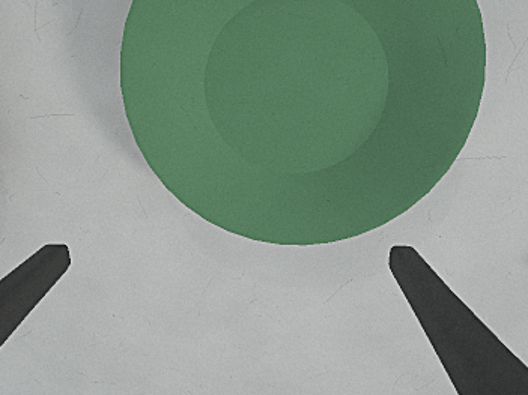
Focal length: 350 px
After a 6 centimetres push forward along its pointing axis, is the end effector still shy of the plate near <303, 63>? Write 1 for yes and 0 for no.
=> 1
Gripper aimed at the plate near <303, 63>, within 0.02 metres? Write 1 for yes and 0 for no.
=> 0
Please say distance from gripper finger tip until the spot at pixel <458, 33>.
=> 13.4 centimetres
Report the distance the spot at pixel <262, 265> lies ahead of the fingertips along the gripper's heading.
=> 11.7 centimetres
